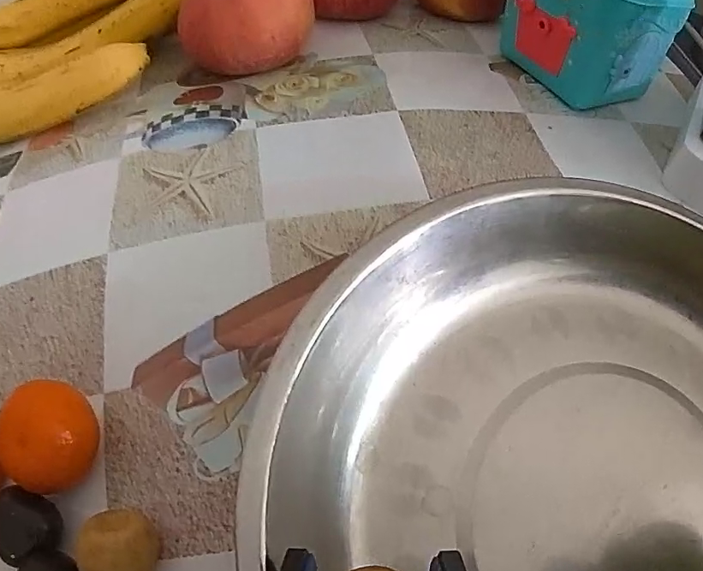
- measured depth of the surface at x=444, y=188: 22 centimetres
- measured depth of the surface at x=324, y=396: 15 centimetres
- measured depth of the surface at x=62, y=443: 13 centimetres
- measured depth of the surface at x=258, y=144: 24 centimetres
